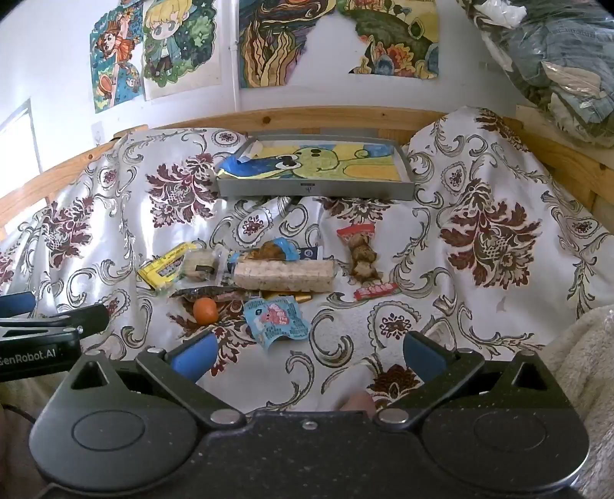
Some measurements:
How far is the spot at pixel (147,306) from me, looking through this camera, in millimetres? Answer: 330
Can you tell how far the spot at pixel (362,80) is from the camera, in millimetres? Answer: 624
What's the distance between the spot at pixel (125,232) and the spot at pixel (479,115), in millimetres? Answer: 726
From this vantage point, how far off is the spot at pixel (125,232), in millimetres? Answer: 429
